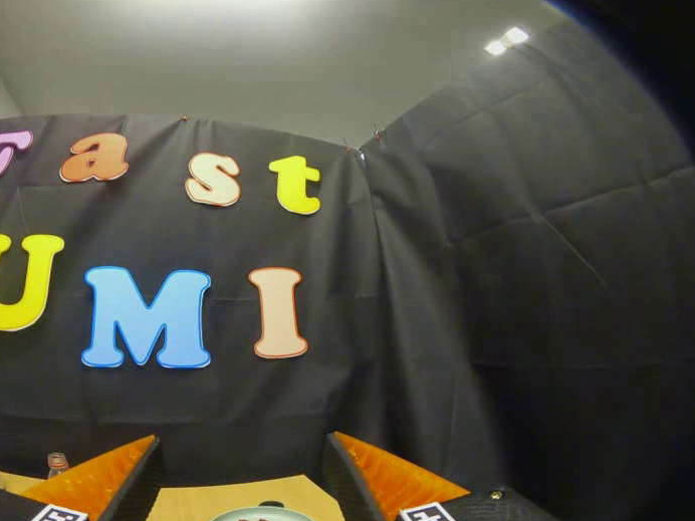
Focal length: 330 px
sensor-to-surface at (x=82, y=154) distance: 71.9 centimeters.
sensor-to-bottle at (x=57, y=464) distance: 21.0 centimeters.
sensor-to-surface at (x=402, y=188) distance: 117.6 centimeters.
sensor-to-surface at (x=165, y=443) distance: 57.4 centimeters.
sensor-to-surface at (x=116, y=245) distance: 69.5 centimeters.
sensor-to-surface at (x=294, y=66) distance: 169.7 centimeters.
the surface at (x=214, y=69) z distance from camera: 158.0 centimeters.
